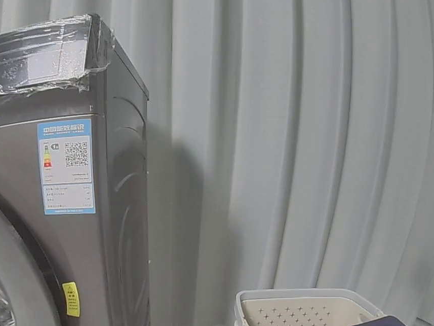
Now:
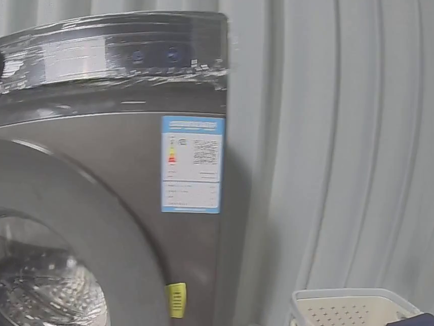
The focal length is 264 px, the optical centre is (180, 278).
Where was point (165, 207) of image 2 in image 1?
[47, 210]
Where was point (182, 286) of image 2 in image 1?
[73, 286]
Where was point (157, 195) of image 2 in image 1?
[40, 199]
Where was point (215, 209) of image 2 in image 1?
[92, 209]
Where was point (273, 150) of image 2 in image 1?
[230, 147]
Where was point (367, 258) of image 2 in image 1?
[338, 258]
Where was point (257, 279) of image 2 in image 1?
[218, 279]
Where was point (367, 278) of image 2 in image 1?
[338, 278]
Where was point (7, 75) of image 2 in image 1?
out of view
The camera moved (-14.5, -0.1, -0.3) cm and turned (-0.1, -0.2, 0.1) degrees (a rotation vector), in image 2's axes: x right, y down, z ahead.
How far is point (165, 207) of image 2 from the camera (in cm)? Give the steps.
Same point in image 1: (47, 210)
Lens distortion: too large to triangulate
Depth by eye: about 30.4 cm
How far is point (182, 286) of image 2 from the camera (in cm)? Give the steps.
Same point in image 1: (73, 286)
Lens distortion: too large to triangulate
Depth by eye: about 34.9 cm
